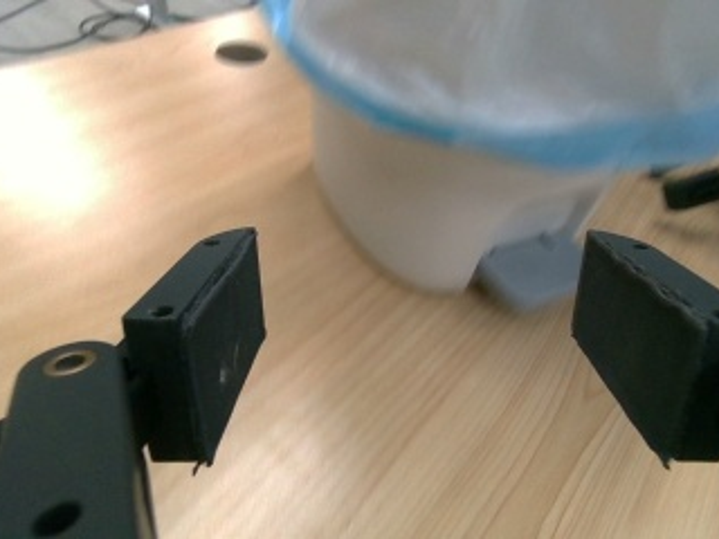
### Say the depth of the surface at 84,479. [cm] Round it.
5 centimeters

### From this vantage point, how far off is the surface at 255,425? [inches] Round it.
9 inches

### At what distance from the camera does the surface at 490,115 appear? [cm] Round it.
17 centimeters

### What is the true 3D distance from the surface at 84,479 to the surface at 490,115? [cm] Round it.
16 centimeters

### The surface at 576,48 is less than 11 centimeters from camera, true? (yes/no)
no

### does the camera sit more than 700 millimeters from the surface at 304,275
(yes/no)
no

